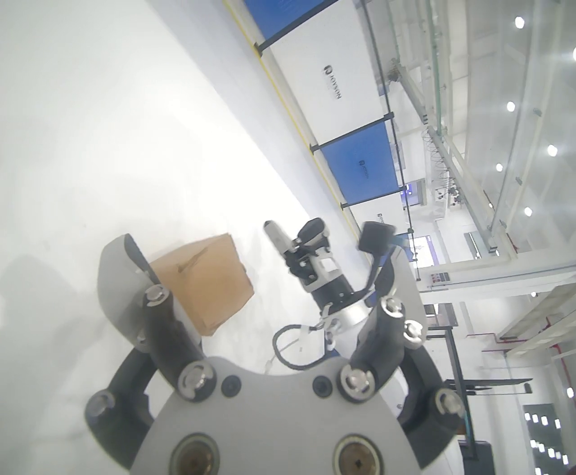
- distance camera the spot at (308, 2)
[m]
- 1.94 meters
- Compute the depth of the spot at (406, 133) in camera coordinates. [m]
- 6.28 meters
- Checking: how far is the spot at (298, 173) from my camera right now in m?
- 2.71 meters
